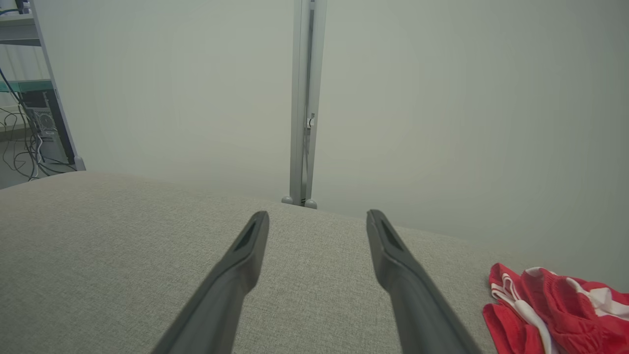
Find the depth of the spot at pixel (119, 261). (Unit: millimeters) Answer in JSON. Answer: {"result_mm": 276}
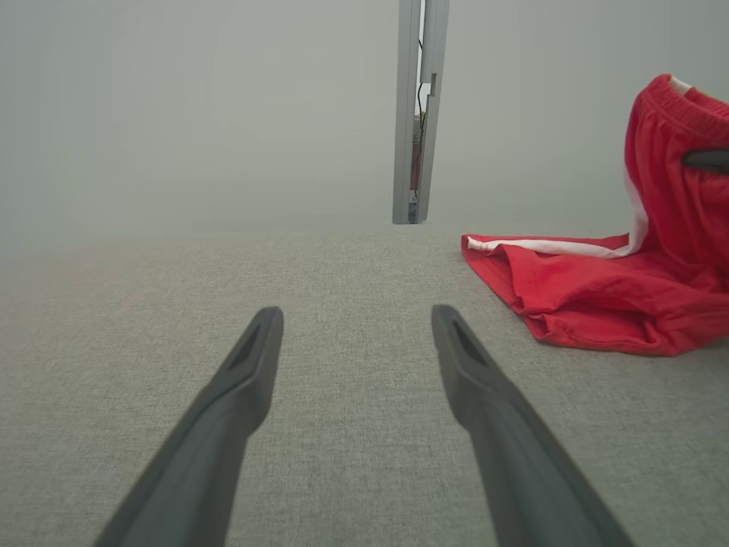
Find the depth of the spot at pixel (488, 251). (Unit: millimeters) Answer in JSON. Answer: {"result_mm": 325}
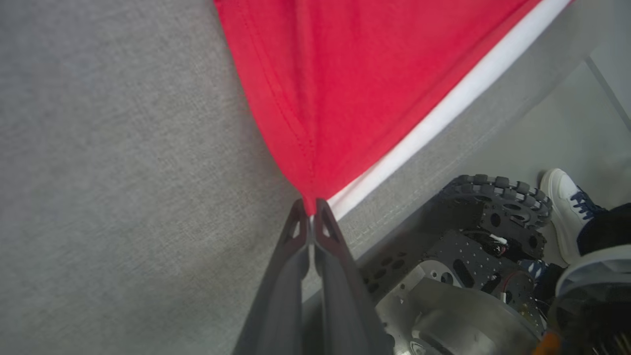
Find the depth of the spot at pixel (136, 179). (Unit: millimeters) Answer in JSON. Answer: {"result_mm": 112}
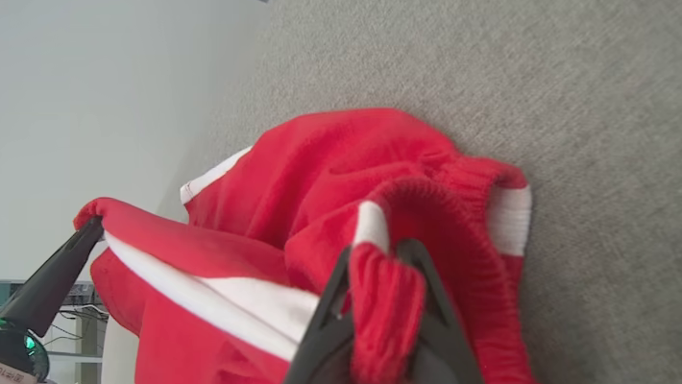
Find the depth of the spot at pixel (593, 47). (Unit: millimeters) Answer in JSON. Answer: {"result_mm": 119}
